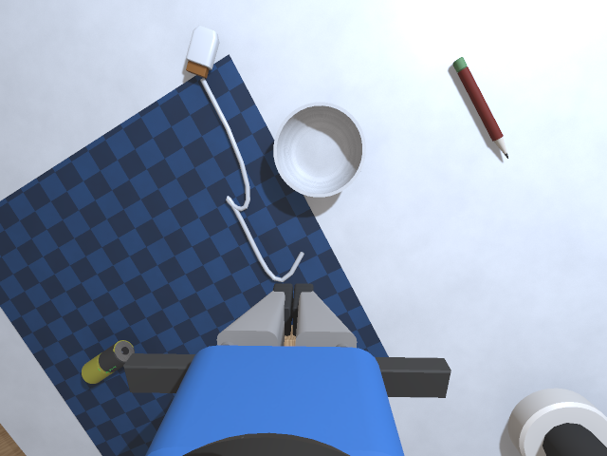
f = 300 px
| the battery at (107,362) depth estimate | 0.322 m |
| the plug at (202,51) z-depth | 0.275 m |
| 3D dist the surface at (177,309) to the plug at (202,51) | 0.263 m |
| the bowl at (320,149) camera range | 0.288 m |
